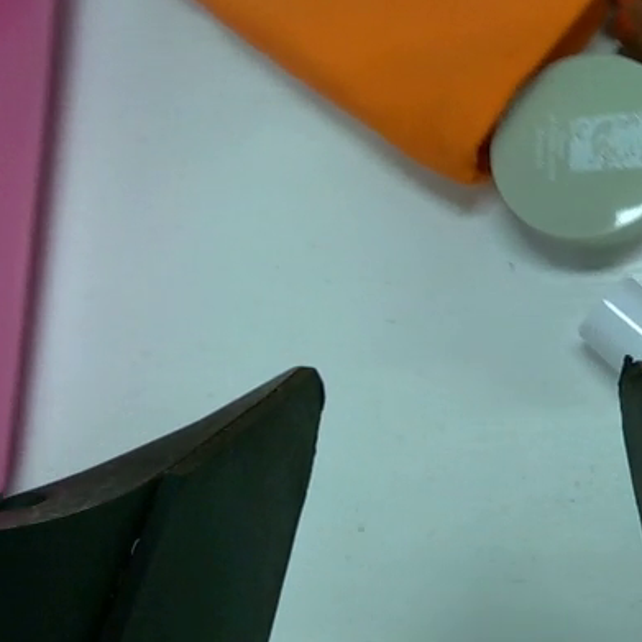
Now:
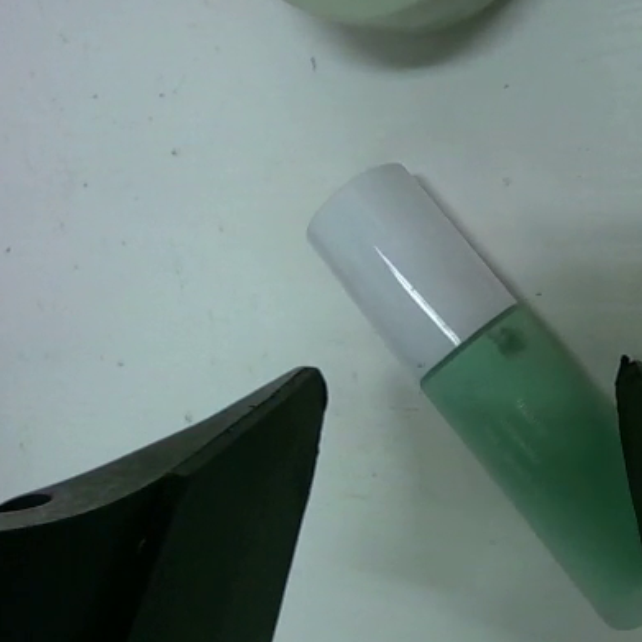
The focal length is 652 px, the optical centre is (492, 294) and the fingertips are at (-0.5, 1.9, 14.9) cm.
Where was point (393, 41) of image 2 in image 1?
[568, 256]
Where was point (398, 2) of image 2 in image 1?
[600, 229]
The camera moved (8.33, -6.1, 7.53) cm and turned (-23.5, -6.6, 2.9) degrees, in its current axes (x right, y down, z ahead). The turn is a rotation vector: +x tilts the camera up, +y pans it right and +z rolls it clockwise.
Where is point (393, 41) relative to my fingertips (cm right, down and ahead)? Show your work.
Match in image 1: (568, 256)
Lens distortion: small
Corrected for the turn = (568, 256) rotated by (23.5, 6.6, -2.9) degrees = (651, -47)
Parallax in x = 651 − 393 = 258 px
Pixels from centre = 651 − 492 = 159 px
Depth = (focal length × move right − pixels from centre × move ahead) ÷ parallax = (652 × 8.33 − 159 × 7.53) ÷ 258 = (5431.16 − 1197.27) ÷ 258 = 4233.89 ÷ 258 = 16.4 cm
Right of the camera = (x − centre x) × depth ÷ focal length = (393 − 492) × 16.4 ÷ 652 = -2.5 cm
Down from the camera = (y − centre y) × depth ÷ focal length = (41 − 294) × 16.4 ÷ 652 = -6.4 cm
Offset = (right, down, depth) − fingertips = (-2.5, -6.4, 16.4) − (-0.5, 1.9, 14.9) = (-2.0, -8.3, 1.5) cm
If I closed now, would that point be between the fingertips? no
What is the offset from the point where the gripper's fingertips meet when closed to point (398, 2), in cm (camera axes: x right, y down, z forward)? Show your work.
Match in image 1: (600, 229)
Lens distortion: small
Corrected for the turn = (600, 229) rotated by (23.5, 6.6, -2.9) degrees = (690, -86)
Parallax in x = 690 − 398 = 292 px
Pixels from centre = 690 − 492 = 198 px
Depth = (focal length × move right − pixels from centre × move ahead) ÷ parallax = (652 × 8.33 − 198 × 7.53) ÷ 292 = (5431.16 − 1490.94) ÷ 292 = 3940.22 ÷ 292 = 13.5 cm
Right of the camera = (x − centre x) × depth ÷ focal length = (398 − 492) × 13.5 ÷ 652 = -1.9 cm
Down from the camera = (y − centre y) × depth ÷ focal length = (2 − 294) × 13.5 ÷ 652 = -6.0 cm
Offset = (right, down, depth) − fingertips = (-1.9, -6.0, 13.5) − (-0.5, 1.9, 14.9) = (-1.4, -7.9, -1.4) cm
If I closed now, would that point be between the fingertips? no
